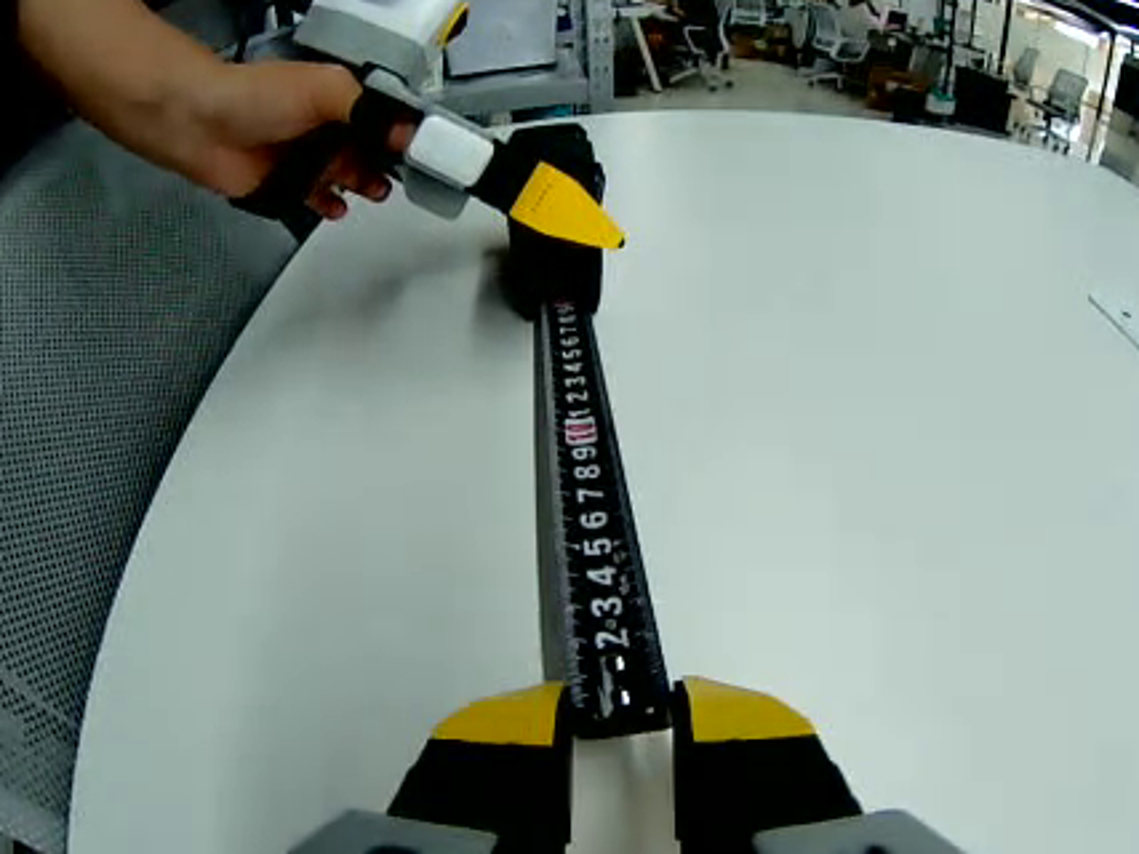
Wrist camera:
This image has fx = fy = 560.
Q1. how wide is the tape measure, more than 5.3 centimeters? Write 1 for yes and 0 for no.
A1. 0

